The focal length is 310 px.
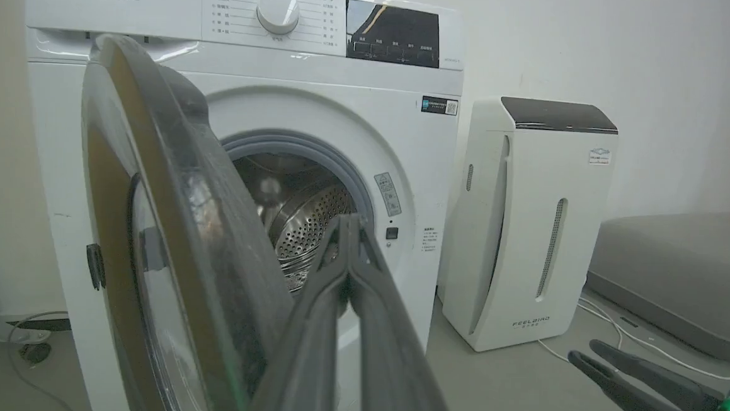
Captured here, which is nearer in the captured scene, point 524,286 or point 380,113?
point 380,113

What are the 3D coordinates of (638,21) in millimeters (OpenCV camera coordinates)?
(961, -649, 1048)

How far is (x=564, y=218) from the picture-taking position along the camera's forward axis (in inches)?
33.74

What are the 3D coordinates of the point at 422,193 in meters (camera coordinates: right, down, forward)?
(0.098, -0.020, 0.539)

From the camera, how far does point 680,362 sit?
2.978ft

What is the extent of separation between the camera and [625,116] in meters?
1.16

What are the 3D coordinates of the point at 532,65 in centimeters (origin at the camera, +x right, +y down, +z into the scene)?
(54.9, -45.8, 101.0)

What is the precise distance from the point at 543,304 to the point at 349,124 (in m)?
0.86

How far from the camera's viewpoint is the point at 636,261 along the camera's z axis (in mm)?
1120

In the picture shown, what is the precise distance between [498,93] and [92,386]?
122.5cm

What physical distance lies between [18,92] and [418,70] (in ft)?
3.28

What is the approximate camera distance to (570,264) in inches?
36.40

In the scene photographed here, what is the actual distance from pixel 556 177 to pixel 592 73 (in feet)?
1.85

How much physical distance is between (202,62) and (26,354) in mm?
1016

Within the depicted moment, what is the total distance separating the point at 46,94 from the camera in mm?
350

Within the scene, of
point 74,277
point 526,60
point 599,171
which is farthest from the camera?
point 526,60

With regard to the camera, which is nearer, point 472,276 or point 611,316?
point 472,276

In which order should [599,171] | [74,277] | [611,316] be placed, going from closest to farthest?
[74,277], [599,171], [611,316]

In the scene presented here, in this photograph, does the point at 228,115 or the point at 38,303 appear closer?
the point at 228,115

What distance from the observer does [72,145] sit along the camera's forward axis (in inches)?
14.59

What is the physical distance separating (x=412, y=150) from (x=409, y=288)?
25.7 centimetres

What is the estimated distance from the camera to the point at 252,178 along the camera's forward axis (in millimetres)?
813

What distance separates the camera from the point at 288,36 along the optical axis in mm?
432
